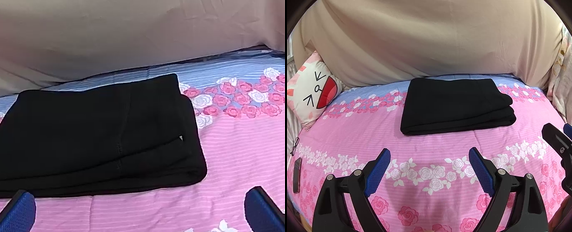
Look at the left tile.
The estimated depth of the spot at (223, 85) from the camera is 0.468m.
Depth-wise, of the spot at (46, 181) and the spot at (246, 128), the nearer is the spot at (46, 181).
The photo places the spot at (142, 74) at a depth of 0.539m.
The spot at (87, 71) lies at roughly 0.532m from the camera.
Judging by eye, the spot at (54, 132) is 0.346m from the camera.
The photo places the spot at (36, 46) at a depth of 0.454m.
